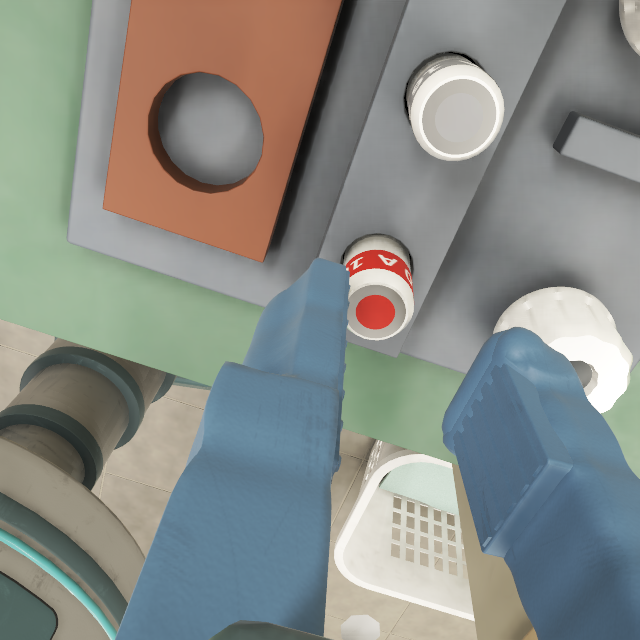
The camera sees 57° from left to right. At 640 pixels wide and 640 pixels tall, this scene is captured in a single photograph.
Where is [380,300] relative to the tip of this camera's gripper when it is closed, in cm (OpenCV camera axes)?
(1.3, -0.6, 1.0)

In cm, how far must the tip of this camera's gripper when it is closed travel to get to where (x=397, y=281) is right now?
2.3

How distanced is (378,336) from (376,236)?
0.036 meters

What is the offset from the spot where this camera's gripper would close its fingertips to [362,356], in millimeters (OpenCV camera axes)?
(14, 15, 92)

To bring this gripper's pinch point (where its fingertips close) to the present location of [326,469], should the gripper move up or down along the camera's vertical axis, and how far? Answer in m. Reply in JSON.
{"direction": "down", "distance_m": 0.020}

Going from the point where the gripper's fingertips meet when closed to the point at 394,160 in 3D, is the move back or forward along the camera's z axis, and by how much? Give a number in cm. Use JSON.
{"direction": "forward", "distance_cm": 2.1}

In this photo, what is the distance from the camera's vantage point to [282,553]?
66 mm

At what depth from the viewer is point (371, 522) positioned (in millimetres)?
1312

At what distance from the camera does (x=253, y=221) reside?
0.197 meters

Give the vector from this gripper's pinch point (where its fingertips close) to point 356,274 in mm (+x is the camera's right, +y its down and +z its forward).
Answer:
(7, -13, 12)

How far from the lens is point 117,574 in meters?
0.413

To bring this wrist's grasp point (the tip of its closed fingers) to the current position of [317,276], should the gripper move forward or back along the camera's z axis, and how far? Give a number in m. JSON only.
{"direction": "back", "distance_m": 0.019}

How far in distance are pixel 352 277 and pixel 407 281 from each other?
16mm

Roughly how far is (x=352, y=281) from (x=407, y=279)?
0.65 inches

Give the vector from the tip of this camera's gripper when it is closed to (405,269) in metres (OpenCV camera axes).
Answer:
(0.022, -0.015, 0.020)

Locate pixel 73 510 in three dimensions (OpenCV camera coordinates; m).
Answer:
(-0.170, 0.131, 0.401)

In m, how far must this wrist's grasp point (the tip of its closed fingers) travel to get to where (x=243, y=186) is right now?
0.066

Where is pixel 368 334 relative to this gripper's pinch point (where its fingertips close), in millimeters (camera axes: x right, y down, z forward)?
(10, 4, 16)

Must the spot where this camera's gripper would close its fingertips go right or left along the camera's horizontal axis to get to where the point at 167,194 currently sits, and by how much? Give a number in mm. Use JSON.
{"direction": "left", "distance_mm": 55}

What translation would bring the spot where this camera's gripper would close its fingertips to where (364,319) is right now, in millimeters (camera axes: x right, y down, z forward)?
(9, 0, 13)
